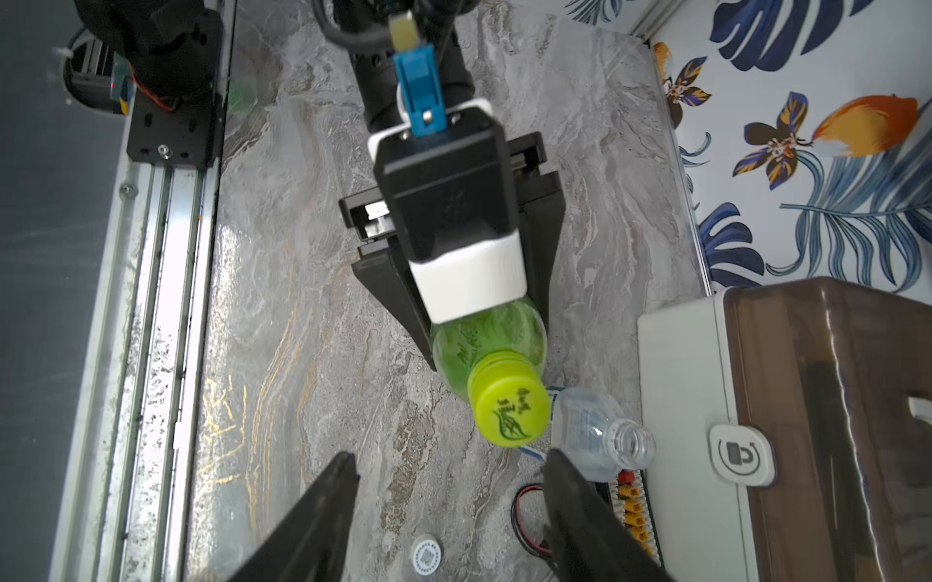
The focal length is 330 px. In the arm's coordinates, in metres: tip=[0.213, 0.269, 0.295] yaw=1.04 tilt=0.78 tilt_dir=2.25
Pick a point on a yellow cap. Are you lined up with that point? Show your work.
Yellow cap: pixel (509, 398)
Spot straight below the gripper: (364, 401)
Offset right in the image ≈ 0.029 m
Offset up in the image ≈ 0.017 m
Image right, in the arm's axes = (cos(yaw), sin(yaw)) = (cos(1.04), sin(1.04)) = (0.506, 0.862)
Image up, in the arm's axes = (-sin(yaw), cos(yaw)) = (-0.862, 0.506)
Move = offset right · image right + offset up · image up = 0.029 · (0.506, 0.862) + 0.017 · (-0.862, 0.506) = (0.000, 0.034) m
Goal = tip + move = (0.213, 0.269) + (0.000, 0.034) = (0.213, 0.303) m
Length of the move = √(0.000² + 0.034²) = 0.034 m
Lined up (within 0.02 m)? 0.034 ≥ 0.02, so no
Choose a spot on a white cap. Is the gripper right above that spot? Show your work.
White cap: pixel (425, 550)
Spot straight below the gripper: (364, 401)
Offset right in the image ≈ 0.070 m
Offset up in the image ≈ -0.137 m
Image right, in the arm's axes = (cos(yaw), sin(yaw)) = (cos(1.04), sin(1.04)) = (0.506, 0.862)
Image up, in the arm's axes = (-sin(yaw), cos(yaw)) = (-0.862, 0.506)
Move = offset right · image right + offset up · image up = 0.070 · (0.506, 0.862) + (-0.137) · (-0.862, 0.506) = (0.154, -0.009) m
Goal = tip + move = (0.213, 0.269) + (0.154, -0.009) = (0.367, 0.260) m
Length of the move = √(0.154² + (-0.009)²) = 0.154 m
Lined up (within 0.02 m)? 0.154 ≥ 0.02, so no
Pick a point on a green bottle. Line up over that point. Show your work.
Green bottle: pixel (506, 364)
Spot straight below the gripper: (364, 401)
Offset right in the image ≈ 0.030 m
Offset up in the image ≈ 0.029 m
Image right, in the arm's axes = (cos(yaw), sin(yaw)) = (cos(1.04), sin(1.04)) = (0.506, 0.862)
Image up, in the arm's axes = (-sin(yaw), cos(yaw)) = (-0.862, 0.506)
Move = offset right · image right + offset up · image up = 0.030 · (0.506, 0.862) + 0.029 · (-0.862, 0.506) = (-0.010, 0.041) m
Goal = tip + move = (0.213, 0.269) + (-0.010, 0.041) = (0.203, 0.310) m
Length of the move = √((-0.010)² + 0.041²) = 0.042 m
Lined up already (within 0.02 m)? 0.042 ≥ 0.02, so no
